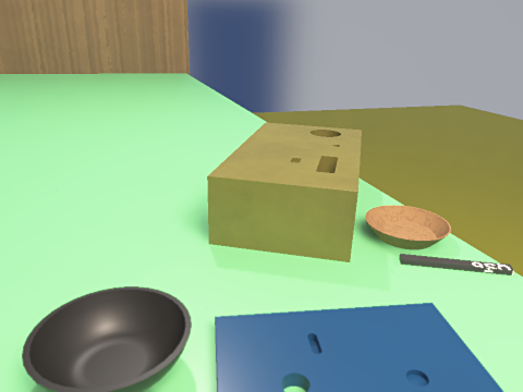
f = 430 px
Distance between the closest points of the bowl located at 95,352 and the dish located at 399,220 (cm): 18.1
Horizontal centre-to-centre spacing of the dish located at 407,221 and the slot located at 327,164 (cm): 7.3
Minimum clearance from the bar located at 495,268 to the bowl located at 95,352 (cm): 17.6
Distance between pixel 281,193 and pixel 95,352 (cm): 16.2
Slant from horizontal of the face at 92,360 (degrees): 0
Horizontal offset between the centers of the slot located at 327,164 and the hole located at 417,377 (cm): 18.9
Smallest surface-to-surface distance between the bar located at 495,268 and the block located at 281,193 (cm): 3.8
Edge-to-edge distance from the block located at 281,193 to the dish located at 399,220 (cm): 1.0
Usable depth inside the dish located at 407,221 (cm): 1.1
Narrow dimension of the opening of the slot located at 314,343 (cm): 0.5
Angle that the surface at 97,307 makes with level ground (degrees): 64
